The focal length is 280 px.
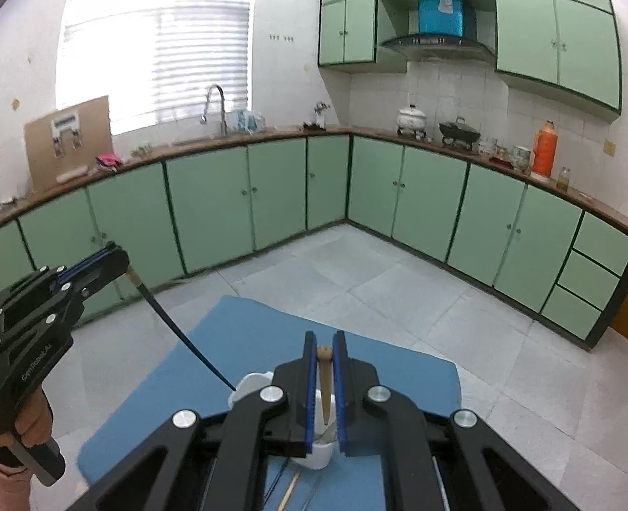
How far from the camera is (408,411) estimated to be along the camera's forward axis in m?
0.065

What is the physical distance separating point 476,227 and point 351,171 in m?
1.052

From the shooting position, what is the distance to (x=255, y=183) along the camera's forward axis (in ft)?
5.321

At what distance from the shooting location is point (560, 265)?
1080mm

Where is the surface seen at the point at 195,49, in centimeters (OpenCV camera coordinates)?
(-82.8, -143.3, 142.1)

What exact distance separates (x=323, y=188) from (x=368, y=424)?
6.679 ft

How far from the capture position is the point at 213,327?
607 millimetres

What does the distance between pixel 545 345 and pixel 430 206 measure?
1127 mm

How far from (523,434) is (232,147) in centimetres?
197.7

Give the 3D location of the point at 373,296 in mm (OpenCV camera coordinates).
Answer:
(326, 224, 1518)

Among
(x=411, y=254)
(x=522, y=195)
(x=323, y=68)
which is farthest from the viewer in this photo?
(x=323, y=68)

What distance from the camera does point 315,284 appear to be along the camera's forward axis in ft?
5.275

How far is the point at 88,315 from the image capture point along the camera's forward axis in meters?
1.203

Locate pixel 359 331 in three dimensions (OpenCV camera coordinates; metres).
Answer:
(0.217, 0.359, 1.289)

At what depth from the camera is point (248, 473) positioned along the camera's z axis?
0.045 m

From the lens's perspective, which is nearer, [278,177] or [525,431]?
[525,431]

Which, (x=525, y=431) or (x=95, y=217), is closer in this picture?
(x=525, y=431)

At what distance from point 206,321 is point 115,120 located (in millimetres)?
1599

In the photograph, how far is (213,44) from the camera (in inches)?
58.33

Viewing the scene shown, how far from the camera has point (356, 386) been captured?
0.276ft

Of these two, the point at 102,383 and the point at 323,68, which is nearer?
the point at 102,383

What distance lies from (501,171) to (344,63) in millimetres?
1477

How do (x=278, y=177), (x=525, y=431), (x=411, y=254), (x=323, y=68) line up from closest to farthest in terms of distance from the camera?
(x=525, y=431) < (x=278, y=177) < (x=411, y=254) < (x=323, y=68)
